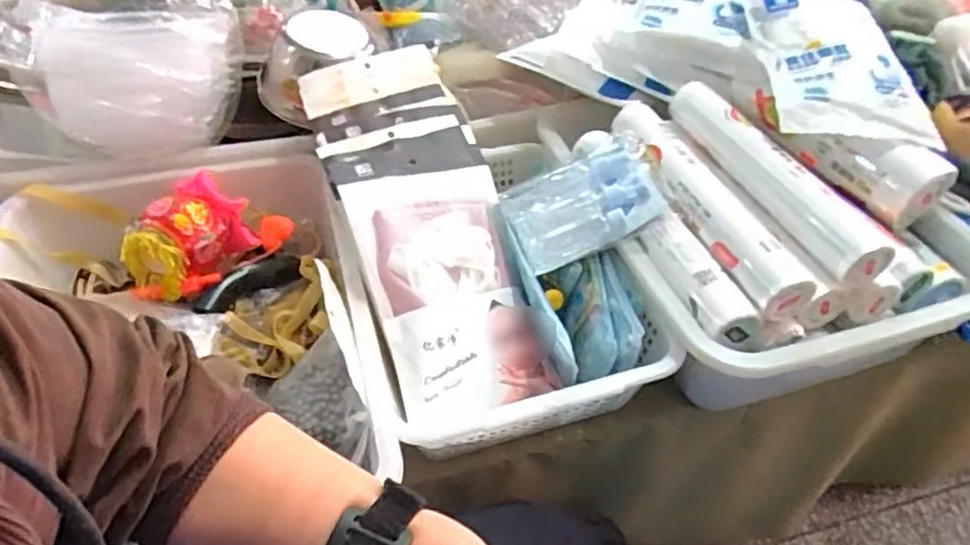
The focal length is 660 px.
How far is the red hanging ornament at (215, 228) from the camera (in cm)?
71.7
